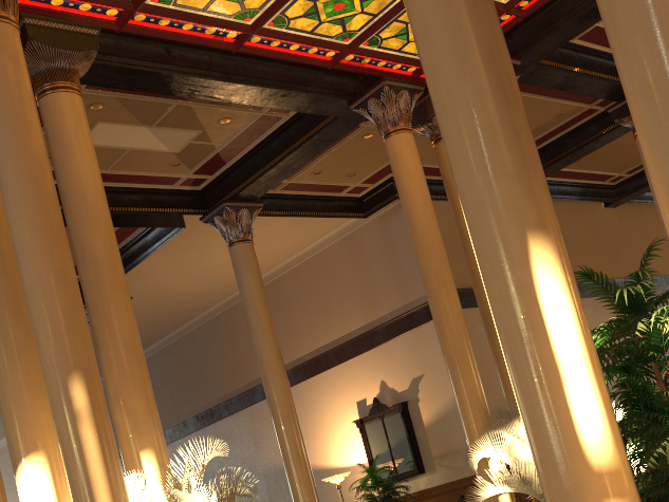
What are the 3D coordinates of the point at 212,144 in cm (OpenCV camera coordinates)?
(-148, -129, 1208)

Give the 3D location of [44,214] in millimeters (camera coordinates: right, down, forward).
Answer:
(-1959, -225, 6781)

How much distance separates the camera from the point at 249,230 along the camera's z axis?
13393 millimetres

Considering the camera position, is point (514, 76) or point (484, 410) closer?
point (514, 76)

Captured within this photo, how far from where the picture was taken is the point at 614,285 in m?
4.00

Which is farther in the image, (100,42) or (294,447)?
(294,447)

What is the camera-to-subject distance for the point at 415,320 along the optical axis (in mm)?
15597

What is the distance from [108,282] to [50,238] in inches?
45.2

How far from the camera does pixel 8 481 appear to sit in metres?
28.9

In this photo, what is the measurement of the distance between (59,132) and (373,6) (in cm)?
345

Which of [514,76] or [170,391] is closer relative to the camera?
[514,76]

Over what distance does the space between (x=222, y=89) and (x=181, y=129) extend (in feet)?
5.06

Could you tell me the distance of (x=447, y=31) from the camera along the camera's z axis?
12.1 feet

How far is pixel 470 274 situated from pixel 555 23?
298 cm

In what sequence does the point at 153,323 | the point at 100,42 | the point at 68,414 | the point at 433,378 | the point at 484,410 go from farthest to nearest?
the point at 153,323 → the point at 433,378 → the point at 484,410 → the point at 100,42 → the point at 68,414

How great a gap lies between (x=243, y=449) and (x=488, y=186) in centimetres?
1684

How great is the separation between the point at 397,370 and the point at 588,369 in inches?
502

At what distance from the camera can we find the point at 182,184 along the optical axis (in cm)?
1312

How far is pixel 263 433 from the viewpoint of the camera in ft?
62.4

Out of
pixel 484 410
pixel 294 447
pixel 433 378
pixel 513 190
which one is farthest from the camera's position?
pixel 433 378

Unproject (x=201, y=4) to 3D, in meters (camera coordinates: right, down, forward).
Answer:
(-1.21, -2.22, 9.13)

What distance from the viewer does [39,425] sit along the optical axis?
7019mm

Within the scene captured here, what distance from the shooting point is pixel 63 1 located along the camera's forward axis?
8640 millimetres
